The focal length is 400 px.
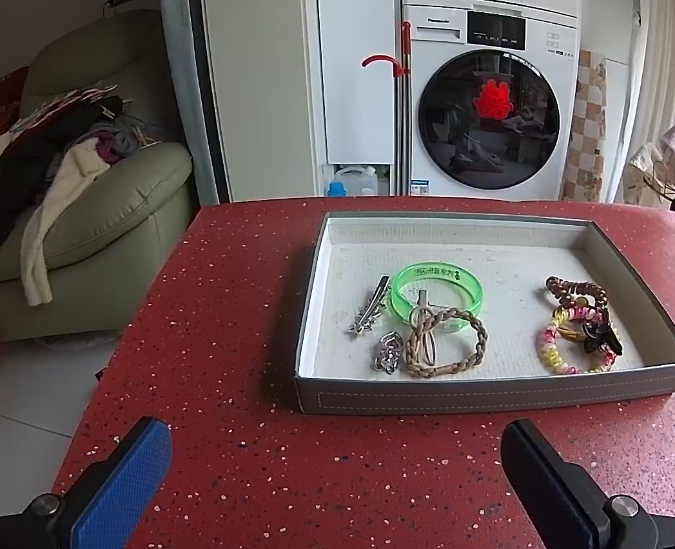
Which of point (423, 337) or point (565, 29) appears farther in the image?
point (565, 29)

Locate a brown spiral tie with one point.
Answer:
(577, 288)

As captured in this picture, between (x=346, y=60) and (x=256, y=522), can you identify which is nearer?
(x=256, y=522)

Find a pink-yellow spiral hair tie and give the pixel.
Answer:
(557, 357)

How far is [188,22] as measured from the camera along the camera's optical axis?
2.776 feet

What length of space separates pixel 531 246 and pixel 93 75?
152.3 cm

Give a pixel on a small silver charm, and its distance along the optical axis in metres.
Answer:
(387,353), 0.267 metres

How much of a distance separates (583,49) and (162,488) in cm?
159.5

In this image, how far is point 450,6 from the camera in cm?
98.9

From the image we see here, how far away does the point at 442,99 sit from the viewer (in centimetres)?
116.9

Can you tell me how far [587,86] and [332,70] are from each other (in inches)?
35.63

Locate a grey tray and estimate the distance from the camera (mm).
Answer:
(487, 396), 218 mm

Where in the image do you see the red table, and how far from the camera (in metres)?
(332, 543), 0.170 metres

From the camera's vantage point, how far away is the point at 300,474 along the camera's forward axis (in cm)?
20.6

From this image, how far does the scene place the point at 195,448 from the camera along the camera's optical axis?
222mm

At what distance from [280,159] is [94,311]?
0.656m

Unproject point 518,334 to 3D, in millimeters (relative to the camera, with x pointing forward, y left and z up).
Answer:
(282, -140, -44)

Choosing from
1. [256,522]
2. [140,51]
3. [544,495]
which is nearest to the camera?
[544,495]

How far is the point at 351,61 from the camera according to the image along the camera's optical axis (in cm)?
116.4

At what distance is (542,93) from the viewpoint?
1.101 meters

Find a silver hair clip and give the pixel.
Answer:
[369,311]

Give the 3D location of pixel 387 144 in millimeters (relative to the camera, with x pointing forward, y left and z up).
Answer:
(1327, -171, 452)

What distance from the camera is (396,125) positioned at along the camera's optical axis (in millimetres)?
1064
